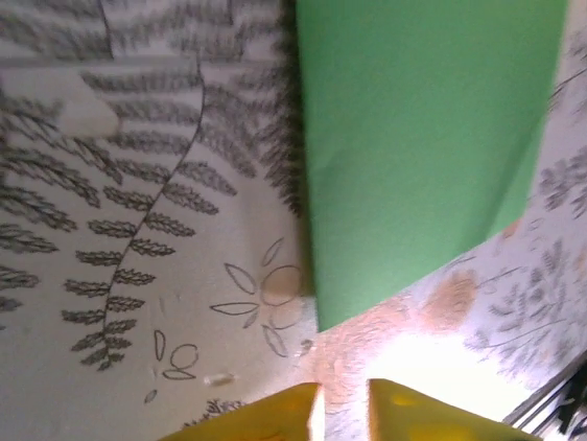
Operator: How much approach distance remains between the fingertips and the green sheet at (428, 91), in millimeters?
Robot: 33 millimeters
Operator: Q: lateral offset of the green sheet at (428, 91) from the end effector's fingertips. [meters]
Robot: Right: 0.020 meters
